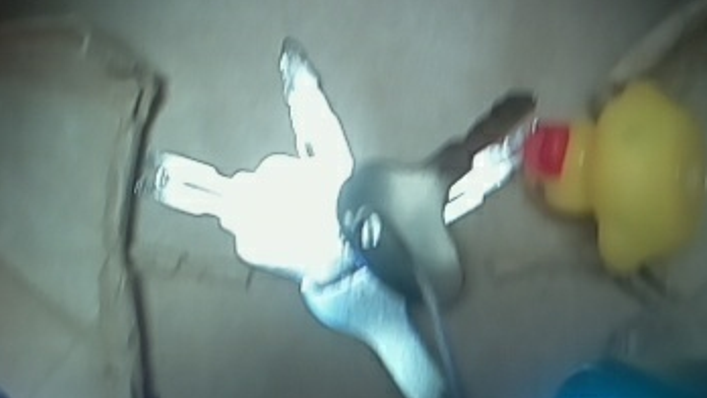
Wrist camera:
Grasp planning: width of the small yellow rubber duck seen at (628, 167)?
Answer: 28 millimeters
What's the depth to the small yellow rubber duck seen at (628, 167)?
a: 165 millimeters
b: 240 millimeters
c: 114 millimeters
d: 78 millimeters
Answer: c
